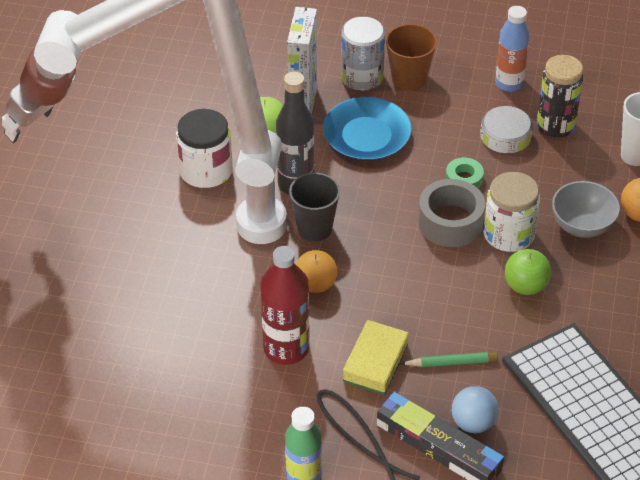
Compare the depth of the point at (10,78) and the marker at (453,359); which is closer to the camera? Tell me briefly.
Going with the marker at (453,359).
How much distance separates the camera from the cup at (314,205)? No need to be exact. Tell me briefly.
Maybe 2.6 m.
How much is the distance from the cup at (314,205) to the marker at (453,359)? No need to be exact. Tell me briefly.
I get 0.4 m.
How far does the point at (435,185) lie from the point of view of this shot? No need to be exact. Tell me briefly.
It's 2.6 m away.
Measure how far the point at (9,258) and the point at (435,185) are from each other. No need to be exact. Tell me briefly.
Approximately 0.7 m.
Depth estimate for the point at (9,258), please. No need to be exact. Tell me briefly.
2.6 m.
